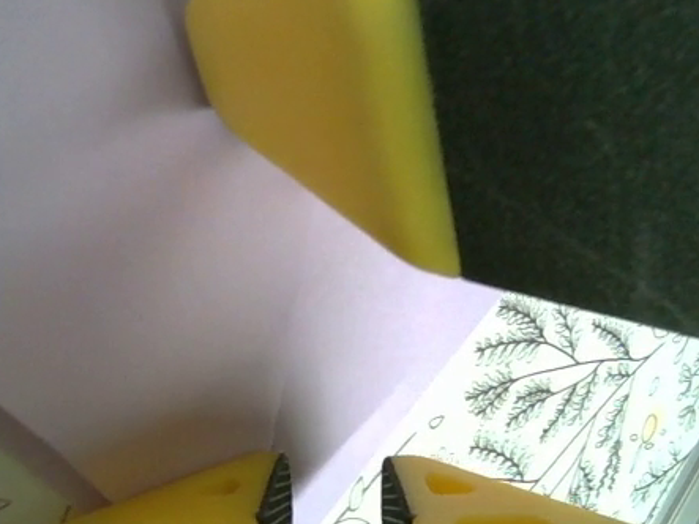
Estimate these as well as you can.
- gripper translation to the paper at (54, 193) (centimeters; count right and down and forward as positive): [-3.2, -4.8, -0.4]
